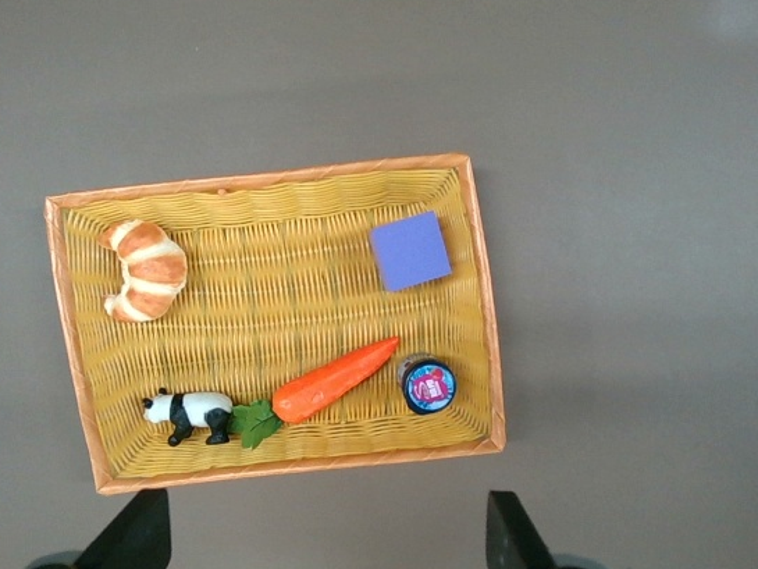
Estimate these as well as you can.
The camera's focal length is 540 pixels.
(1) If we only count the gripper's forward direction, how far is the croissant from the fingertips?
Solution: 35.1 centimetres
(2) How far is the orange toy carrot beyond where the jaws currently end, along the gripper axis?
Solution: 36.6 centimetres
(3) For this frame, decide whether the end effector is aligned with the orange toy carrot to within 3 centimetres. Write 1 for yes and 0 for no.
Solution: 0
